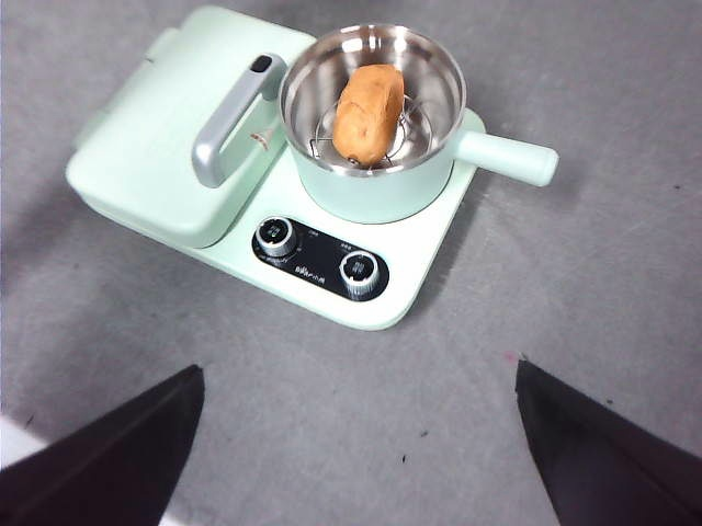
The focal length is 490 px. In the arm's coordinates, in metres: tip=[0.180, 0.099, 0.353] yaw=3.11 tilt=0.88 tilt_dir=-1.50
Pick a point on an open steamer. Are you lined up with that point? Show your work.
Open steamer: at (373, 122)
Going straight down, the gripper lands at: (406, 489)
Gap right in the picture ≈ -0.012 m
Gap up in the picture ≈ 0.264 m
Picture right, in the arm's axes = (cos(yaw), sin(yaw)) = (cos(3.11), sin(3.11)) = (-1.000, 0.032)
Picture up, in the arm's axes = (-sin(yaw), cos(yaw)) = (-0.032, -1.000)
Move = gap right · picture right + gap up · picture up = -0.012 · (-1.000, 0.032) + 0.264 · (-0.032, -1.000) = (0.004, -0.264) m
Target = tip + move = (0.180, 0.099) + (0.004, -0.264) = (0.184, -0.165) m
Distance to move = √(0.004² + (-0.264)²) = 0.264 m
Lined up (within 0.02 m)? 0.264 ≥ 0.02, so no
